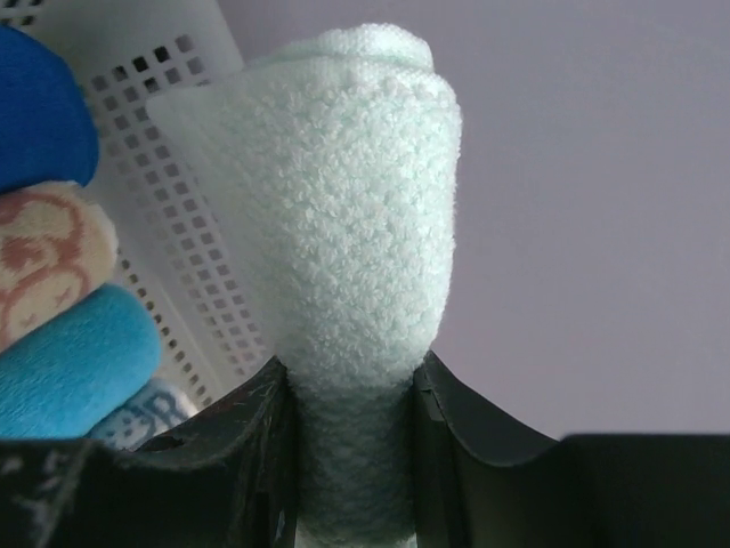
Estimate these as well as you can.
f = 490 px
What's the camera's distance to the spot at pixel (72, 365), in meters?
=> It's about 0.208 m away.
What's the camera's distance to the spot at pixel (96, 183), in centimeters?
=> Its depth is about 29.1 cm.
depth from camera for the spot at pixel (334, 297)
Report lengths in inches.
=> I'd say 3.8 in.
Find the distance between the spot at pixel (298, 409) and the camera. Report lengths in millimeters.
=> Maybe 89 mm.
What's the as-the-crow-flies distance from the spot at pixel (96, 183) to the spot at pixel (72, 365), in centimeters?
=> Best guess: 12.9 cm.
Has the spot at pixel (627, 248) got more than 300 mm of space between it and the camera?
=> No
